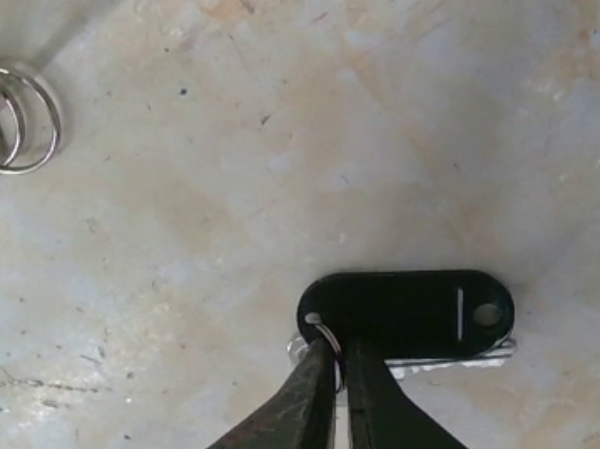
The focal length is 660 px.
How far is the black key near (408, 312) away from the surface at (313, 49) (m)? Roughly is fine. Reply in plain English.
About 0.06 m apart.
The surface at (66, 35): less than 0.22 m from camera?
Yes
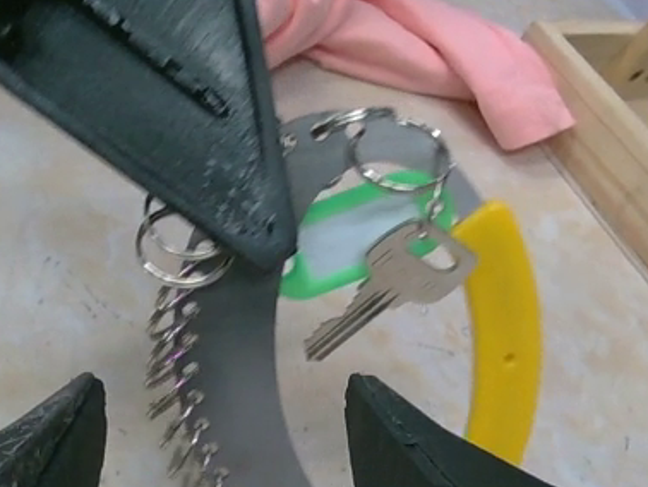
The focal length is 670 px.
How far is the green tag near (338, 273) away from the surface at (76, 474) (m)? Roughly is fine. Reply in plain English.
About 0.08 m apart.
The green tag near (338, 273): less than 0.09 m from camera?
No
